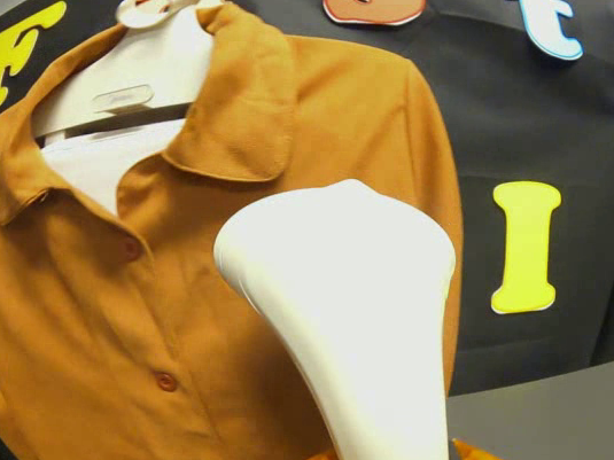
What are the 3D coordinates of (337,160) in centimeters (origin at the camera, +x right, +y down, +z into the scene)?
(1.7, -4.9, 22.4)

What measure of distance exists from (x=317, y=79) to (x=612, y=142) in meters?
0.906

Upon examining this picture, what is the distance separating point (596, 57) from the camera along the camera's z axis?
2.176 feet

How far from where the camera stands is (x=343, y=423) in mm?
98

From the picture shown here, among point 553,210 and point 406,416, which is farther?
point 553,210

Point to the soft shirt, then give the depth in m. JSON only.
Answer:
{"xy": [119, 341], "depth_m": 0.207}

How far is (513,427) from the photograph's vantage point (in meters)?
0.281

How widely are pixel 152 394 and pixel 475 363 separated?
2.571ft

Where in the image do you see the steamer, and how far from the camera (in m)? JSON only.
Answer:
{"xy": [359, 352], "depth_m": 0.102}

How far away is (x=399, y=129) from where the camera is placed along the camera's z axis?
0.232 meters

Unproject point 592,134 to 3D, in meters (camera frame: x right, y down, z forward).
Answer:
(0.666, -0.307, 0.703)

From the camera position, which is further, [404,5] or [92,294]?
[404,5]

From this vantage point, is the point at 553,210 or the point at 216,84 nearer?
the point at 216,84

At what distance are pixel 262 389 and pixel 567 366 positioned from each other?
3.336 feet

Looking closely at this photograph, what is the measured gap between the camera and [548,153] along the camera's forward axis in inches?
27.68

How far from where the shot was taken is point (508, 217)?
2.351 ft

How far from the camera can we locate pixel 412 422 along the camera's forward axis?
3.69 inches

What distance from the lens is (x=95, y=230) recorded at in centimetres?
20.6

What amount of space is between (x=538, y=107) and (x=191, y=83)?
764 millimetres
